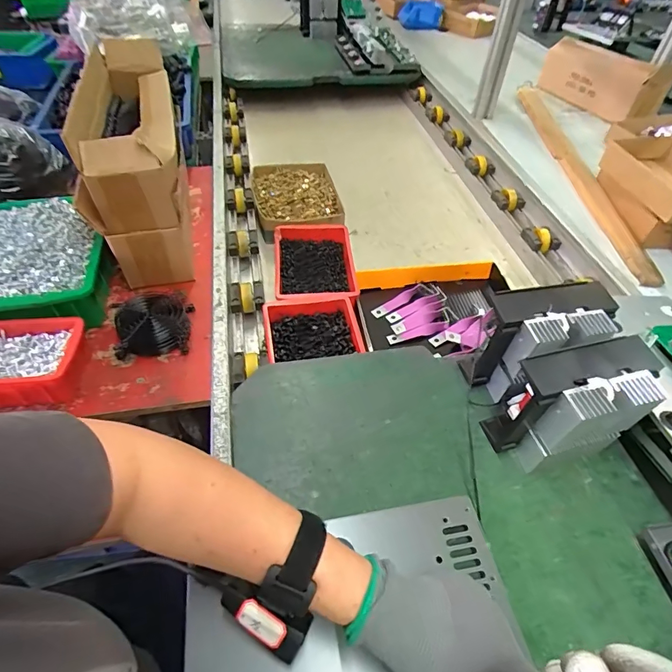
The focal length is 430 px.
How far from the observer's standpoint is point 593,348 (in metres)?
0.411

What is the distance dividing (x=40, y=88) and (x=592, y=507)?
1.433 meters

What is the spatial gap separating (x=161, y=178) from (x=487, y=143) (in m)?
0.799

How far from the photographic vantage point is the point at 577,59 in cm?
113.6

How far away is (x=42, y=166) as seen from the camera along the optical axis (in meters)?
0.709

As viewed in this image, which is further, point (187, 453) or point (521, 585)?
point (521, 585)

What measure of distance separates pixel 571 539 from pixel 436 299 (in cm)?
39.5

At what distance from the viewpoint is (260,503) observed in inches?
12.29

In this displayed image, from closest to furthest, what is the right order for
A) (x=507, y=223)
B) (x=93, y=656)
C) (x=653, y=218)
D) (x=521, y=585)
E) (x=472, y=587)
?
(x=93, y=656) < (x=472, y=587) < (x=521, y=585) < (x=653, y=218) < (x=507, y=223)

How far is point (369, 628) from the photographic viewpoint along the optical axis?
0.282 meters

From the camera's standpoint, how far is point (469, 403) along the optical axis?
50.8 centimetres

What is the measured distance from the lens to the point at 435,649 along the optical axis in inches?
11.08

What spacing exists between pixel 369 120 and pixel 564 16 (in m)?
0.992

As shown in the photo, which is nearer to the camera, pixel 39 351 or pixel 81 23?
pixel 39 351

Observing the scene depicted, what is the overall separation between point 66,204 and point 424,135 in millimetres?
883

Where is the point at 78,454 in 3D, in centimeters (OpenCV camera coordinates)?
(-16.4, 7.6, 27.2)

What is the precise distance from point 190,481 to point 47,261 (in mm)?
432

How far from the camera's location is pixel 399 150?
1.121m

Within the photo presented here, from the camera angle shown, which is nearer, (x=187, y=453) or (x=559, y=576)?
(x=187, y=453)

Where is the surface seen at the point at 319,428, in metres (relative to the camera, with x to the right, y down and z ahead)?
(-0.019, 0.104, 0.483)

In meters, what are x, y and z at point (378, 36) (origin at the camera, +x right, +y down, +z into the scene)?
(0.136, -0.956, 1.364)

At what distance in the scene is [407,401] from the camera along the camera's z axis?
0.512 m

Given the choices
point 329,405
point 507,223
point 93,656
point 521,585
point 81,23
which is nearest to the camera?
point 93,656
